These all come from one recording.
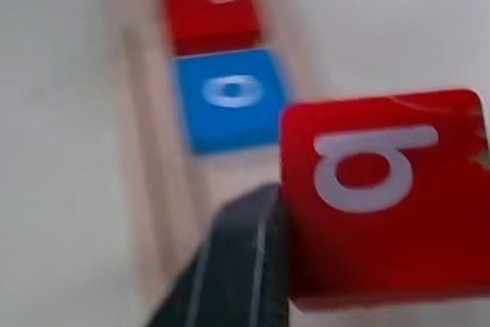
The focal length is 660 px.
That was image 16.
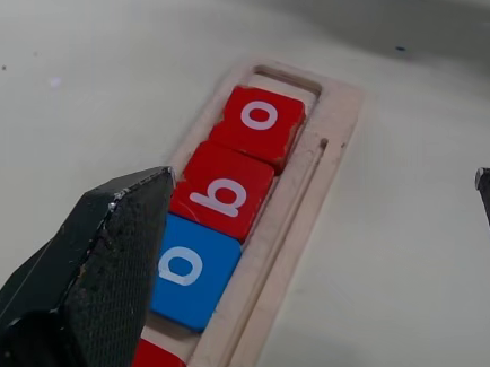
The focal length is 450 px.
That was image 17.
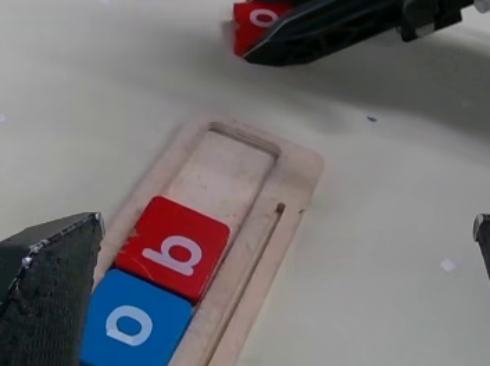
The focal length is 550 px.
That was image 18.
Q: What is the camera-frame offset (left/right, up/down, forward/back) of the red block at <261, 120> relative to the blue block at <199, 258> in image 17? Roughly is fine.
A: Right by 2 cm, up by 5 cm and forward by 3 cm.
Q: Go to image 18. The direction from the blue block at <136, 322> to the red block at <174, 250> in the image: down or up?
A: Up.
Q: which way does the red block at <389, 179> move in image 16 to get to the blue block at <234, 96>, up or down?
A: Up.
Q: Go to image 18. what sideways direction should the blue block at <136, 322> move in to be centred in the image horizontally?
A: Right.
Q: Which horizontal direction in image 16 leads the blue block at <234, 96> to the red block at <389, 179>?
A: Right.
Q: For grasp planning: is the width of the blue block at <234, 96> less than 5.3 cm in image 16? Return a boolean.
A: True
